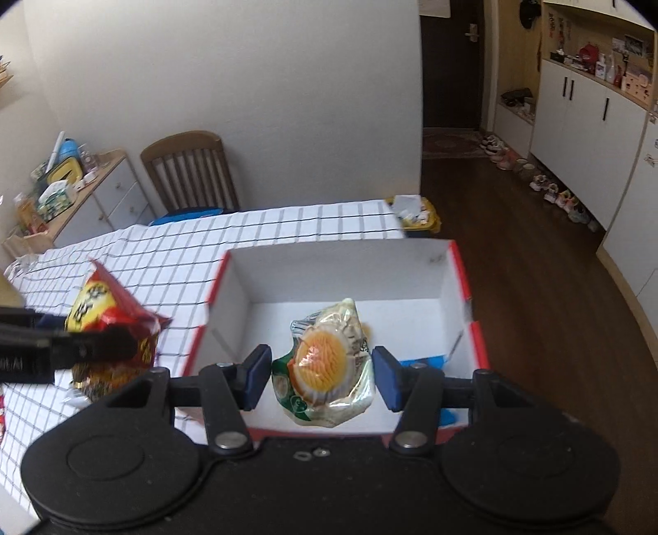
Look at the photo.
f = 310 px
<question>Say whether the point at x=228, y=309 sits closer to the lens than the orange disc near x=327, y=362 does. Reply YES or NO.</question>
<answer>NO</answer>
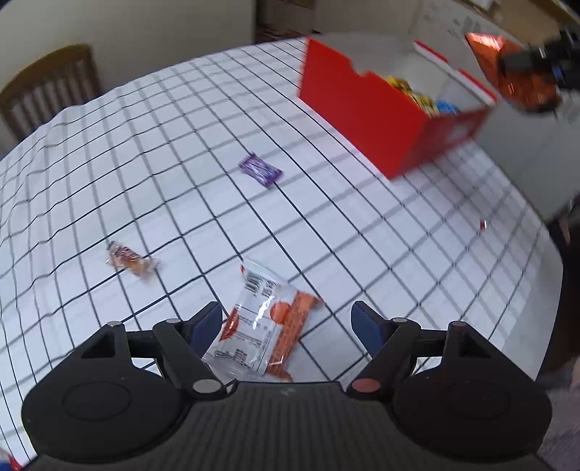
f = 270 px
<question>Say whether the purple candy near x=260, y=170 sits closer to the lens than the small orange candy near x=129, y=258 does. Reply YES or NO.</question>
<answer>NO</answer>
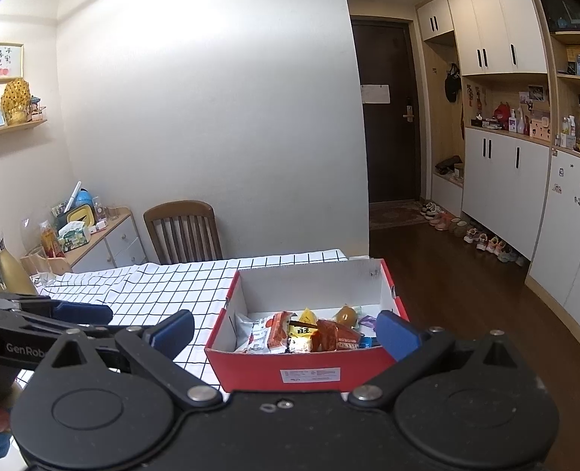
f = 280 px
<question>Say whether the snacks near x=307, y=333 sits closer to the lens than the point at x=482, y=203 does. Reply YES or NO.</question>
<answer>YES</answer>
